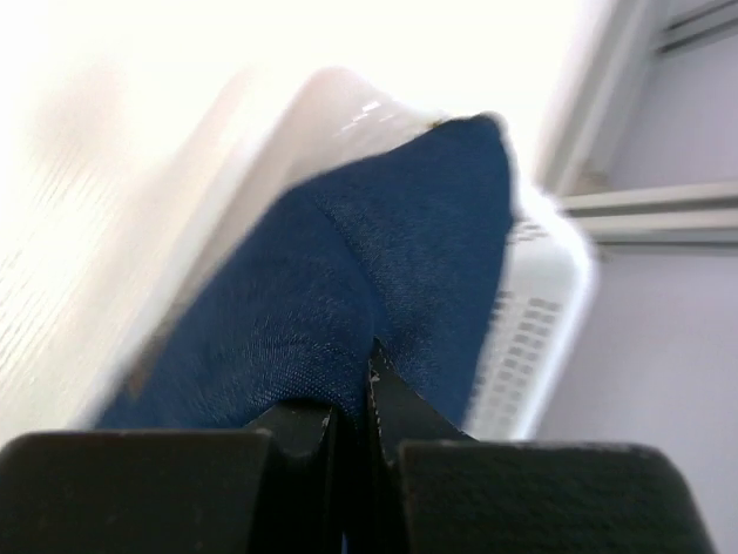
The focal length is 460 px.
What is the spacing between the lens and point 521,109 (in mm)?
447

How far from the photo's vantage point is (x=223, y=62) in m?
0.328

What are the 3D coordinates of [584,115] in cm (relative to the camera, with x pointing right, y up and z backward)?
(20.9, 15.7, -44.5)

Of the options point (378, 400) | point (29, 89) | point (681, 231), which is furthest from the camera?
point (681, 231)

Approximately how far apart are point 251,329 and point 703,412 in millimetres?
339

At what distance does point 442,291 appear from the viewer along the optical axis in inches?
6.63

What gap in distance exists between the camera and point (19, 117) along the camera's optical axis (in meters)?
0.279

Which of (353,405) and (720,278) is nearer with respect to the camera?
(353,405)

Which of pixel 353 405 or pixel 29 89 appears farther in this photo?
pixel 29 89

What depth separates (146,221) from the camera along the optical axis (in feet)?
1.024

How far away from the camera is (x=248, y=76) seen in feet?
1.100

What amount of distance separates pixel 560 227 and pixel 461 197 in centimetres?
18.0

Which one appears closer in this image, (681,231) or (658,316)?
(681,231)

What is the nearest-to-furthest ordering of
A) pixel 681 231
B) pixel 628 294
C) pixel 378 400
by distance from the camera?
pixel 378 400 < pixel 681 231 < pixel 628 294

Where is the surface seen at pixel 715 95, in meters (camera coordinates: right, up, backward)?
(0.339, 0.178, -0.449)

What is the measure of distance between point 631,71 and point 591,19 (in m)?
0.069

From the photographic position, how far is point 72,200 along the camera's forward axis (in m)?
0.293

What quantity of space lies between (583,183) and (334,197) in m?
0.348

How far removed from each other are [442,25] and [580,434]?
1.220 ft

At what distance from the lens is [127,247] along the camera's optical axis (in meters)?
0.308

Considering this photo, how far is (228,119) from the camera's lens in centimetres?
33.2

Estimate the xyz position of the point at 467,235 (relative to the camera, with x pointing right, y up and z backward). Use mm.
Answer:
(40, 17, -186)

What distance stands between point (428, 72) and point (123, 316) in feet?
1.028
